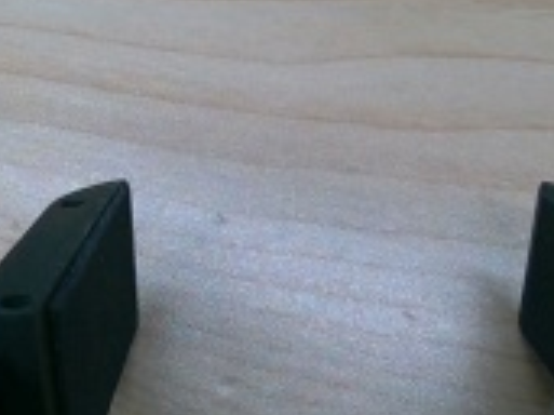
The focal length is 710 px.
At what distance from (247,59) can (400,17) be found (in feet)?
0.105

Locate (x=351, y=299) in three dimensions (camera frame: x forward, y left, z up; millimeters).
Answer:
(111, -12, -15)

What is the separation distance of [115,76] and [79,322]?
0.233ft

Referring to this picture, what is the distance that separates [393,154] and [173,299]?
0.046 metres

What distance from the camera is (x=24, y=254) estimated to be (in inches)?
2.94

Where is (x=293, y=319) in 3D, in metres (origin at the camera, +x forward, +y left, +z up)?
(0.110, -0.003, -0.017)

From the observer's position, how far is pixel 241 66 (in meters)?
0.134

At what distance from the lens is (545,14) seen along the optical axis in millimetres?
141

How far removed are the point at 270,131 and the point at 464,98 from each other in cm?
3.7

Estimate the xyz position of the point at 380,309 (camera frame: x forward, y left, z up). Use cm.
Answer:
(11.1, -1.6, -1.6)

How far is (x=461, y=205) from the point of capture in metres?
0.120

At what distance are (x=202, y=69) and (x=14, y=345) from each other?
0.260 ft

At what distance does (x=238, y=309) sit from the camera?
110 mm

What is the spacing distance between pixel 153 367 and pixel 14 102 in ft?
0.187

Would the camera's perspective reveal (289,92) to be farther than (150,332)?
Yes

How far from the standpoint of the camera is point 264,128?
127 millimetres

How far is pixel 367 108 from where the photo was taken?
129mm

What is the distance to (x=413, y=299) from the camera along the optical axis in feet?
0.366

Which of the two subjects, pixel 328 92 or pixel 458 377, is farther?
pixel 328 92

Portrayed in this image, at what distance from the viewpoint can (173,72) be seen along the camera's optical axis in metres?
0.132
